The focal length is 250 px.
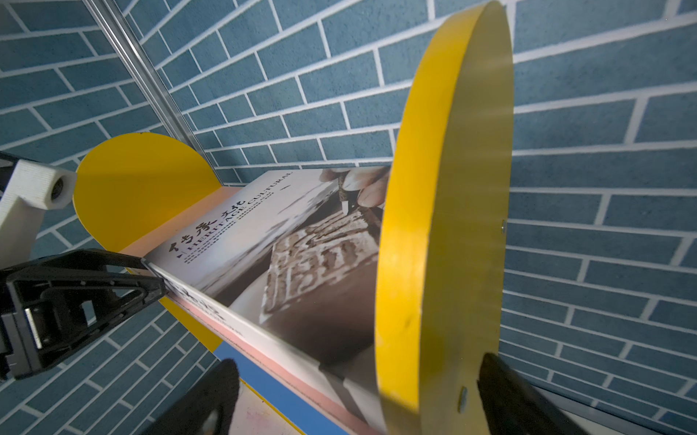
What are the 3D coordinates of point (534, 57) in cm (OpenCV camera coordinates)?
(16.2, -13.0, 21.7)

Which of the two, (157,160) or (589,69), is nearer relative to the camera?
(589,69)

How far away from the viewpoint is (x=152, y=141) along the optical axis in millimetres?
424

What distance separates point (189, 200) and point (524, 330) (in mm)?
621

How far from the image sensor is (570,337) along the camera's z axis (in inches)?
13.63

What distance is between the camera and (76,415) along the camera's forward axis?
0.476 m

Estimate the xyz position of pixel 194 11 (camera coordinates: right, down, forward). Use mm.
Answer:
(-228, -286, 385)

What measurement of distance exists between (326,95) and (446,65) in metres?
0.310

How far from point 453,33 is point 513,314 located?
16.85 inches

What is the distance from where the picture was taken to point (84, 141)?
0.470 meters

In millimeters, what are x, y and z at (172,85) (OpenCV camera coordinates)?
(-358, -251, 524)

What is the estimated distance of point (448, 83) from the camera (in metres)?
0.064

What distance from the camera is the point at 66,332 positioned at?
165 mm

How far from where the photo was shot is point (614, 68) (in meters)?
0.195

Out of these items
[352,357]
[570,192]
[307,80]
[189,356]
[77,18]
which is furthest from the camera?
[189,356]

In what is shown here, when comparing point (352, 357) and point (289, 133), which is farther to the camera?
point (289, 133)

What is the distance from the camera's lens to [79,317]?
17.3 cm

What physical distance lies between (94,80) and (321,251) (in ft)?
1.998

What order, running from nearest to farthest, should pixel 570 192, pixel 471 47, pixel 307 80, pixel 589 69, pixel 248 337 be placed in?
pixel 471 47 → pixel 248 337 → pixel 589 69 → pixel 570 192 → pixel 307 80

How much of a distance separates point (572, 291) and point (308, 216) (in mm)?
351

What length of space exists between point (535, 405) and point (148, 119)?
718 millimetres

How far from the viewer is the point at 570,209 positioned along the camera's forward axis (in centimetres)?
26.1

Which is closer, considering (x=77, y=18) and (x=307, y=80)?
(x=307, y=80)
